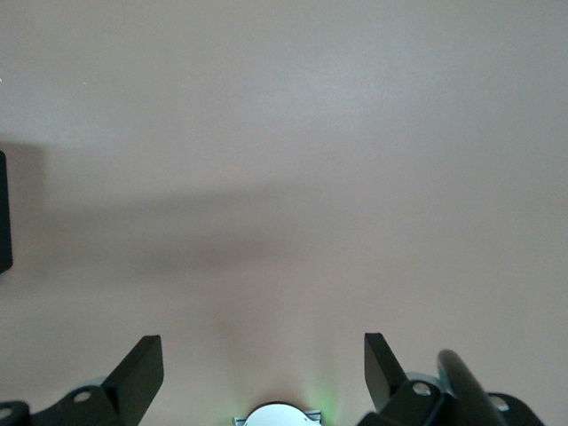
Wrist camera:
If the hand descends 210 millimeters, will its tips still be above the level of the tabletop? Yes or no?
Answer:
Yes.
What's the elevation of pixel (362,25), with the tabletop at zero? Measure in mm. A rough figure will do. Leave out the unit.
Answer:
0
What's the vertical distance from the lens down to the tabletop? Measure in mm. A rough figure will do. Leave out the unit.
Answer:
607
